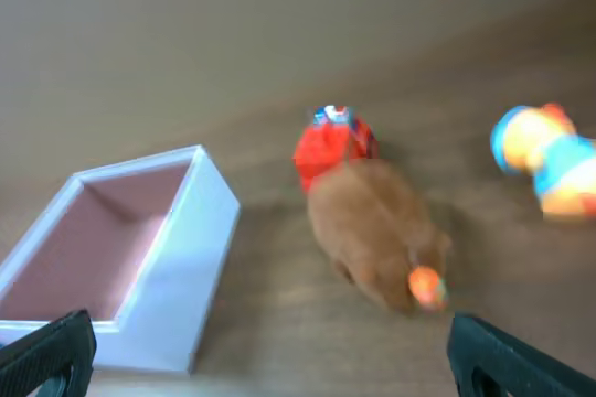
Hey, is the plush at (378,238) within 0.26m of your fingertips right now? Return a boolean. true
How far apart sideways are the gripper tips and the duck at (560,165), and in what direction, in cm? right by 19.8
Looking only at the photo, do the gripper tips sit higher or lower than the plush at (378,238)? lower
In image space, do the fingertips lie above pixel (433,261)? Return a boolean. false
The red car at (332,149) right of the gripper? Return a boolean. true
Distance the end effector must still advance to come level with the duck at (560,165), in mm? 164
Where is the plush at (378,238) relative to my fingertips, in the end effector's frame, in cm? right by 6.7, down by 5.2, forward by 13.3
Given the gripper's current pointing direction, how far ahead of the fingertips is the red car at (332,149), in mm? 240
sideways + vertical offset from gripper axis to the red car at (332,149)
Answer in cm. right by 5.0, down by 2.4
